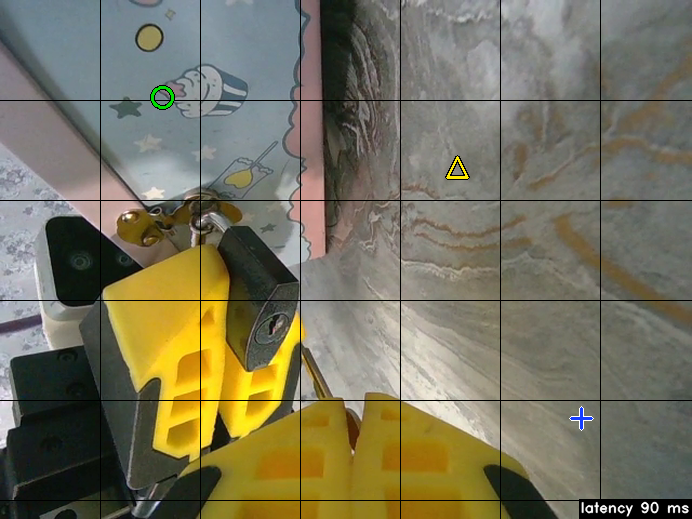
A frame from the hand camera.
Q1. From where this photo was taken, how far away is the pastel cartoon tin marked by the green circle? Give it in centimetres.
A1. 10.2

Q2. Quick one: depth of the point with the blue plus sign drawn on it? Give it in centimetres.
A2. 6.3

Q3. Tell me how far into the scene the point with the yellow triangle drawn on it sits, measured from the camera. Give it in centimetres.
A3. 7.7

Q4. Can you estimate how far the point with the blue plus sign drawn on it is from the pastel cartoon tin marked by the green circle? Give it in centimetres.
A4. 11.0

